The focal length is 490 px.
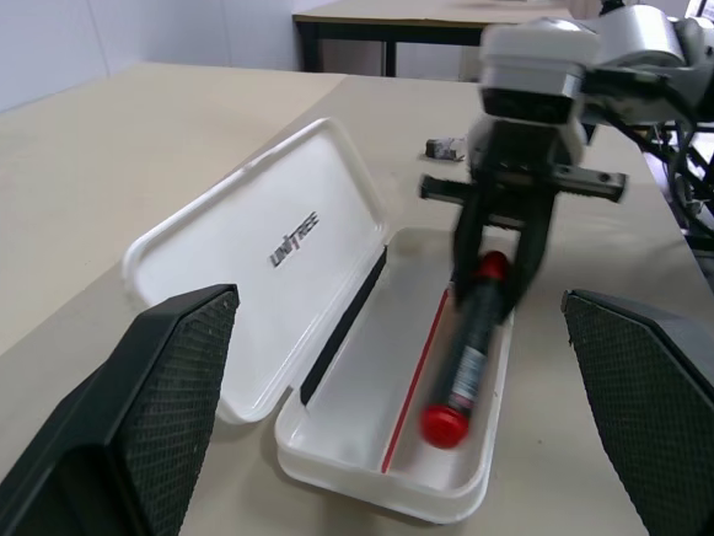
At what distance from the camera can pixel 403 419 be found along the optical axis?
0.212m

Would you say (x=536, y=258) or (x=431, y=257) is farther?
(x=431, y=257)

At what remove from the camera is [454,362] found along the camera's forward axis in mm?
196

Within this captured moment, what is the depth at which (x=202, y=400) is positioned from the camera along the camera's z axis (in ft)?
0.265

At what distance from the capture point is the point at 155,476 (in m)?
0.065

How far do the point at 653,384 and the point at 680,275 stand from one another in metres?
0.286

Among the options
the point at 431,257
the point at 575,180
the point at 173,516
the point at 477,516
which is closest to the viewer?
the point at 173,516

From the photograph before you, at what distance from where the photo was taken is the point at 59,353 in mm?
265

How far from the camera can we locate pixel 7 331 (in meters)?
0.282

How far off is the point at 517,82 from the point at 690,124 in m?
0.109

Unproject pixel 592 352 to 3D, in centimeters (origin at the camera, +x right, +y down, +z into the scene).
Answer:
(4.4, 1.6, 8.9)

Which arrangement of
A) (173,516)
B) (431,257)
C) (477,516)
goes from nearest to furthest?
(173,516) < (477,516) < (431,257)

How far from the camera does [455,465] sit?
0.192 meters

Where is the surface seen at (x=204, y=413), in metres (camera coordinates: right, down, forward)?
(-0.026, 0.025, 0.082)

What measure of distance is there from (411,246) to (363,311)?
3.10 inches

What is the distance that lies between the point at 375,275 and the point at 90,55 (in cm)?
68.3

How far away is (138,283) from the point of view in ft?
0.590

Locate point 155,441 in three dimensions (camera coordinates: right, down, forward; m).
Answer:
(-0.027, 0.024, 0.065)

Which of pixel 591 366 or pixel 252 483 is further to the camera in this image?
pixel 252 483

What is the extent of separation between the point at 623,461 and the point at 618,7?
297mm

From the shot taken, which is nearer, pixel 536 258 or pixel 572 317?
pixel 572 317

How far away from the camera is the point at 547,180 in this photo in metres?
0.232

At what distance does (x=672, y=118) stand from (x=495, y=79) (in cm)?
11.5
